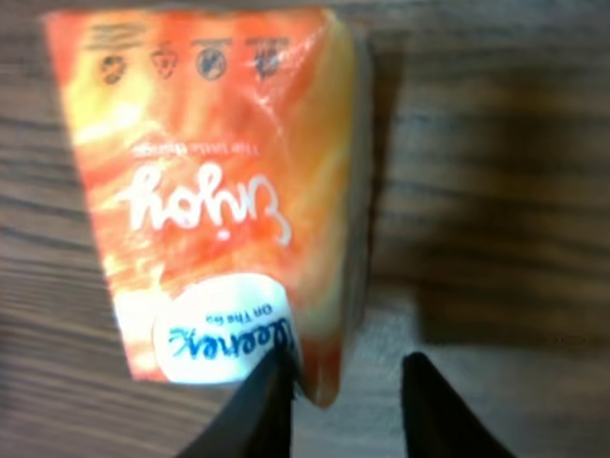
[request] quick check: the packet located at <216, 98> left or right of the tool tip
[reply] left
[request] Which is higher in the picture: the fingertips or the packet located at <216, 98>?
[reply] the packet located at <216, 98>
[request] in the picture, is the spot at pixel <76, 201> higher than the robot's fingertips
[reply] yes
